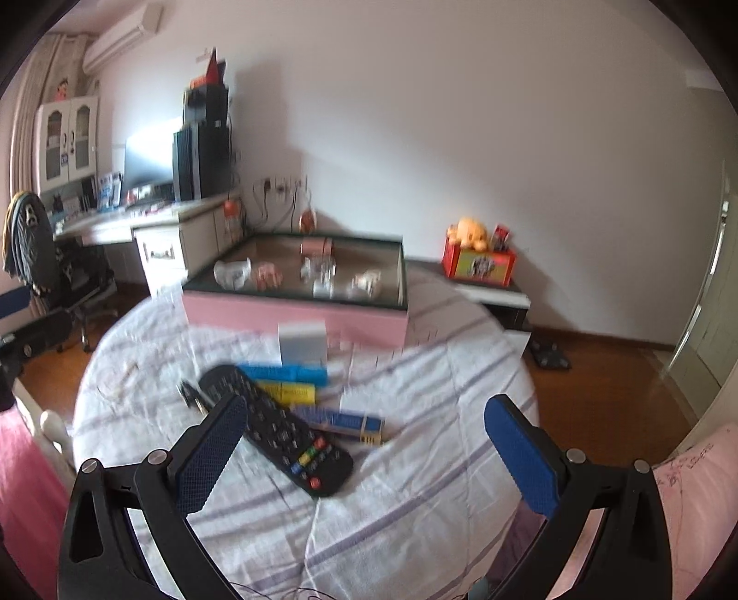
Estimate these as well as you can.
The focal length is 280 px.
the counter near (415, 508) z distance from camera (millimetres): 158
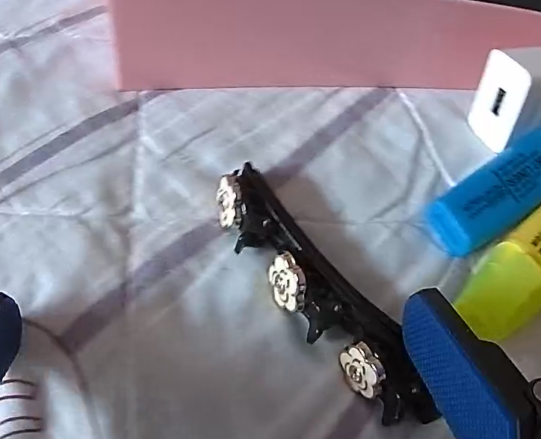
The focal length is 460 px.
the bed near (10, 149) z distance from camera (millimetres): 138
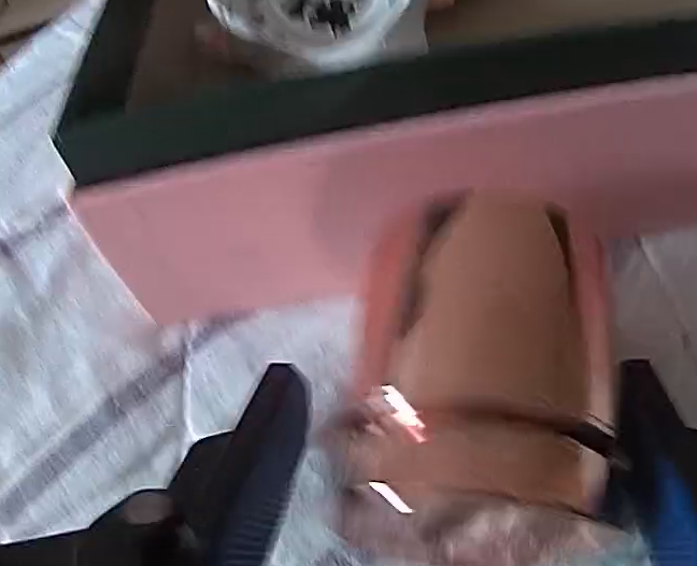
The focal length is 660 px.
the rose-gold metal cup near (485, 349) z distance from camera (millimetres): 96
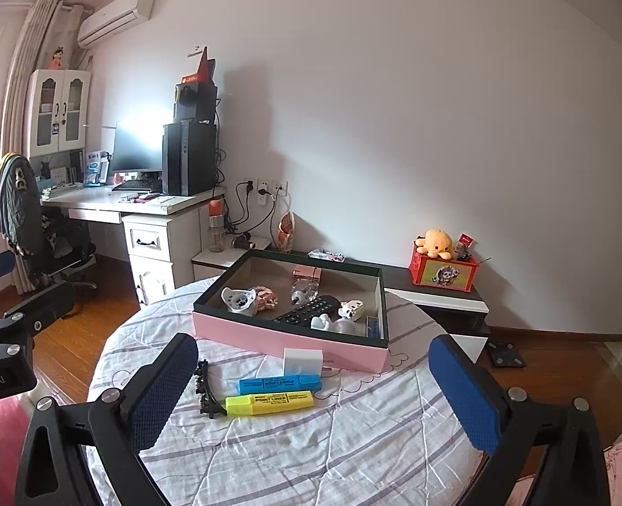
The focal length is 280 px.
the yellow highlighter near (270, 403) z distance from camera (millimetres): 274
